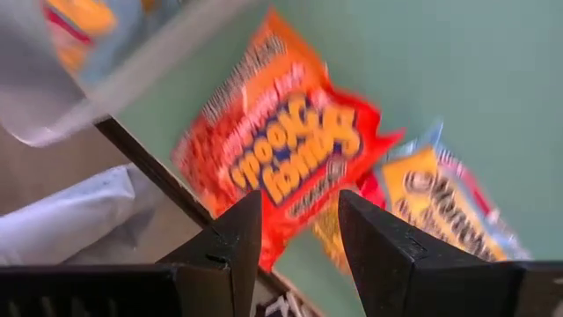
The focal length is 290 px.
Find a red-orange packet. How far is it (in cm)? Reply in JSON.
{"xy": [280, 137], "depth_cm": 18.8}
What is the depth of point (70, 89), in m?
0.25
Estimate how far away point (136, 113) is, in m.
0.25
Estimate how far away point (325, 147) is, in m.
0.18
